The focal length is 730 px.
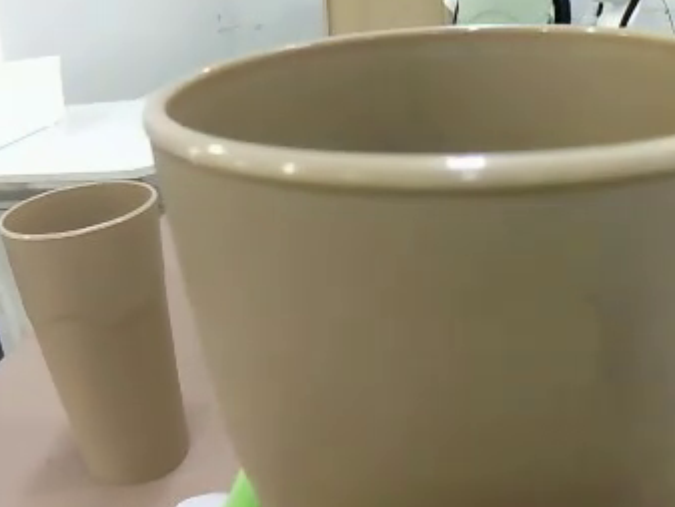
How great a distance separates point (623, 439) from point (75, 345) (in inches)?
13.42

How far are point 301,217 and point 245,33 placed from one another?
375.1 cm

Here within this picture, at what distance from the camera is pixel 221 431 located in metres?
0.454

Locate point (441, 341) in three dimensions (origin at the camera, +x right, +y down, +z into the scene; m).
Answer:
(0.009, 0.008, 0.063)

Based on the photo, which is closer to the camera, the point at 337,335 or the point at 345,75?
the point at 337,335

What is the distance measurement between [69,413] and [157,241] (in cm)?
11.9

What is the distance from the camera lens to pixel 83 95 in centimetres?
223.8

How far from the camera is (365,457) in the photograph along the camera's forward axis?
0.238 feet

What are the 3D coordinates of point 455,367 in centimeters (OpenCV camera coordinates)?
(1.0, 1.0, 6.4)

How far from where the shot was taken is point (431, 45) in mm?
120

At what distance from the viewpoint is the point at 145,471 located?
0.406 metres

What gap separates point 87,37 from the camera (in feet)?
7.441

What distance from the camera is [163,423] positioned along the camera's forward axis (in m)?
0.404

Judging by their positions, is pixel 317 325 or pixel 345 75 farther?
pixel 345 75

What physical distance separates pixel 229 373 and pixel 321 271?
23mm

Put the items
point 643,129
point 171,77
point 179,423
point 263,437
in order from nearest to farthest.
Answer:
point 263,437 < point 643,129 < point 179,423 < point 171,77

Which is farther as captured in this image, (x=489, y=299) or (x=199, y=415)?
(x=199, y=415)

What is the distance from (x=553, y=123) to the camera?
0.120 meters

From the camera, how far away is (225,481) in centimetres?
40.6

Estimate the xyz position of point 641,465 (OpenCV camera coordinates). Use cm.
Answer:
(3.3, 2.4, 7.3)

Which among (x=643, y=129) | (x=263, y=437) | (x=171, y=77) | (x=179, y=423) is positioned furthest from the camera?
(x=171, y=77)

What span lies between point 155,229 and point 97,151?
0.950 metres

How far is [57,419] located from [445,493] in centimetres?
46.3
